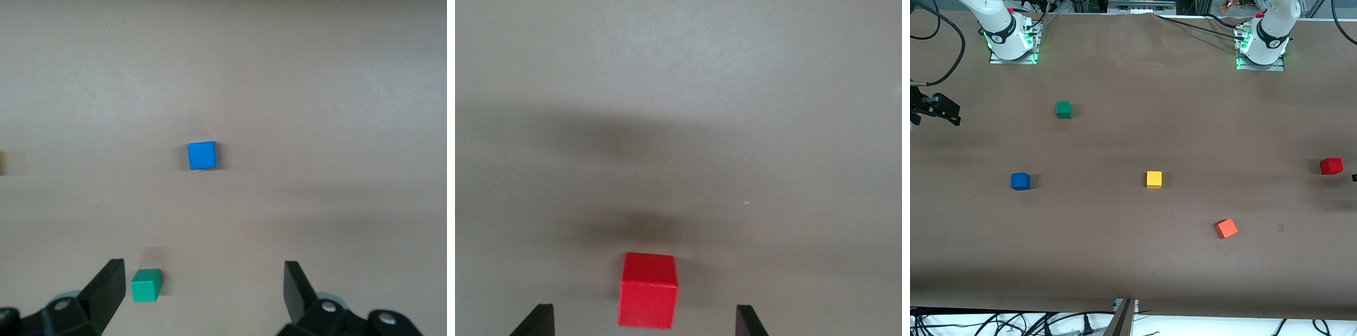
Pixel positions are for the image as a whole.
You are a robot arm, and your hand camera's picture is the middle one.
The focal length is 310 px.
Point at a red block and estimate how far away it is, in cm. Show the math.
Location: (648, 291)
Edge pixels: (646, 327), (651, 253)
Span in the image = √((651 − 646)² + (327 − 253)²) = 74 px
Actual span ≈ 6.7 cm
Depth = focal length × actual span ÷ span in the image = 310 × 6.7 ÷ 74 = 28.1 cm
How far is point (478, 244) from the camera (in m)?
0.292
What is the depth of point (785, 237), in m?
0.309
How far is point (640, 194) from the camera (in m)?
0.285
